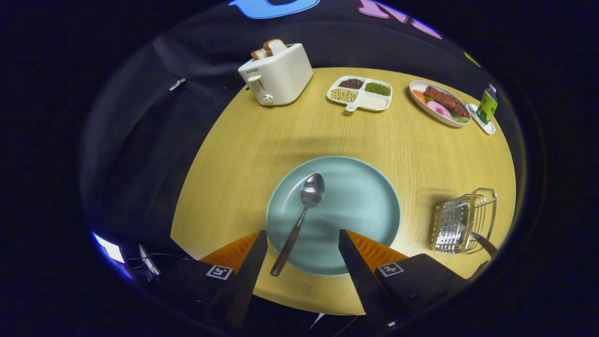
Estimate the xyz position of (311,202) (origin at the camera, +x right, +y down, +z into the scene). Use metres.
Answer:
(0.013, 0.052, 0.243)

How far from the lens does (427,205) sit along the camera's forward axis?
7.44 inches

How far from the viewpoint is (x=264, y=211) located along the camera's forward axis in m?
0.27

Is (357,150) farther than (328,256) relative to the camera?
Yes

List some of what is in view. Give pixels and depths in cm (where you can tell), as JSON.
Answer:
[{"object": "wire cutlery holder", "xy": [463, 220]}, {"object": "white toaster", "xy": [277, 75], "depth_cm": 27.9}, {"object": "metal spoon", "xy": [299, 220], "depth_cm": 23.4}, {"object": "green carton", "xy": [487, 105]}, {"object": "pale green round plate", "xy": [360, 206], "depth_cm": 22.4}]

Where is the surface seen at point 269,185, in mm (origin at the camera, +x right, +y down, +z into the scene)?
(-66, 24, 291)

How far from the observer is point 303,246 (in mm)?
217

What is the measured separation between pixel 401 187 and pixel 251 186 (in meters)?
0.29

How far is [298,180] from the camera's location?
263 millimetres

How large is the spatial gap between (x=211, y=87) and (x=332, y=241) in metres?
0.93

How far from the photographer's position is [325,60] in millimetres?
423

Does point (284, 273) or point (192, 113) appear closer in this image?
point (284, 273)

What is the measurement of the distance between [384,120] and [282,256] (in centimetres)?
35.5

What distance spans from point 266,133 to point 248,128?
0.08m

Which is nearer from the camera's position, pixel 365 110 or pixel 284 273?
pixel 284 273

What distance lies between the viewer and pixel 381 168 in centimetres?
24.4

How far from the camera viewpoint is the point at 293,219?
0.783 feet

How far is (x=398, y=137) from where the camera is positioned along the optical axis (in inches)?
10.13
